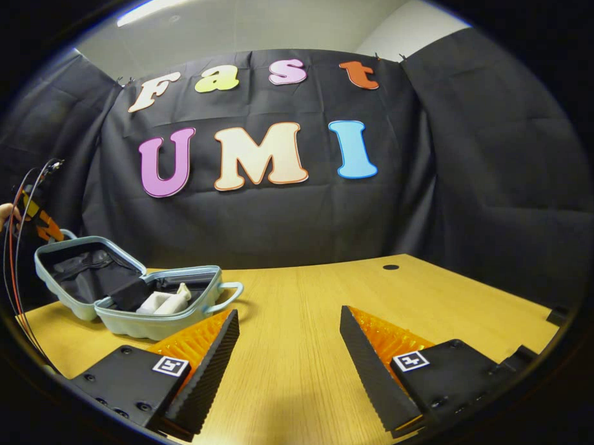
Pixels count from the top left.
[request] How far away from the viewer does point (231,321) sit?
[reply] ~126 mm.
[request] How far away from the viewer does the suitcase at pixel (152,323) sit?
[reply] ~253 mm.
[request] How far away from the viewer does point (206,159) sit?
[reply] ~825 mm.
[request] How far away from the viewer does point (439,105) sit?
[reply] ~764 mm.
